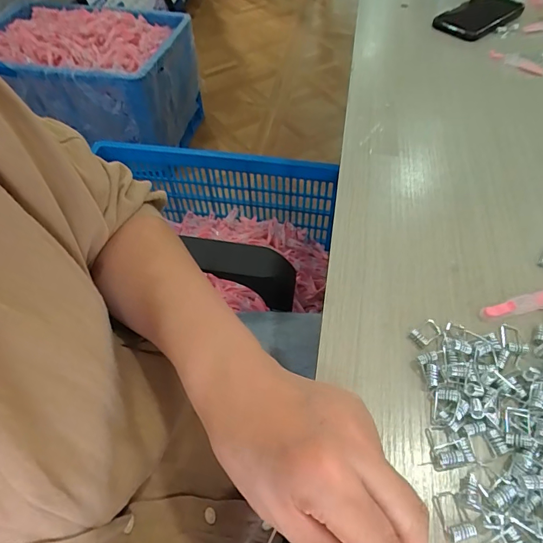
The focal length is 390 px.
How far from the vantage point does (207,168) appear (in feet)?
3.018

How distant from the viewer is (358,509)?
16.3 cm

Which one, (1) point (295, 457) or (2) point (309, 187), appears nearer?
(1) point (295, 457)

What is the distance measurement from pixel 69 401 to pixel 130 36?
1.263 metres

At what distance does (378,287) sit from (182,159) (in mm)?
721

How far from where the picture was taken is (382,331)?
296mm

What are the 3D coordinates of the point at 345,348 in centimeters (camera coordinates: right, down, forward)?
(5.5, 5.7, 28.9)

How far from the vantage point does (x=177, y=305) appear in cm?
26.4

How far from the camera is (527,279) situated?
1.047ft

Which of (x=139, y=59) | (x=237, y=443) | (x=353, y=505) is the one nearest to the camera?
(x=353, y=505)

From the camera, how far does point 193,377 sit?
225mm

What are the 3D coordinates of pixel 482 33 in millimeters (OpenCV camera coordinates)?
(327, -368, 602)

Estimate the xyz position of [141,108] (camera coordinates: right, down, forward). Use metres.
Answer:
(-0.353, -0.444, 1.080)

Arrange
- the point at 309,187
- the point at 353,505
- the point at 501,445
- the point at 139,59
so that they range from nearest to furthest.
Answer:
the point at 353,505 → the point at 501,445 → the point at 309,187 → the point at 139,59

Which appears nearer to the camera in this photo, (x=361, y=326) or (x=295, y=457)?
(x=295, y=457)

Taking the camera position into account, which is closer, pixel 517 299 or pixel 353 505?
pixel 353 505

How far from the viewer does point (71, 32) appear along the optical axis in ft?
3.729

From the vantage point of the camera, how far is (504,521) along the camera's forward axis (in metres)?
0.215

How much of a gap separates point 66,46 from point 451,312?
127.6cm

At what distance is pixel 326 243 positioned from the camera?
3.417ft

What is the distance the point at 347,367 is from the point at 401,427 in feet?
0.173

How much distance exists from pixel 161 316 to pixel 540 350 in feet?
0.882

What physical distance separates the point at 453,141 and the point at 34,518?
2.534 feet
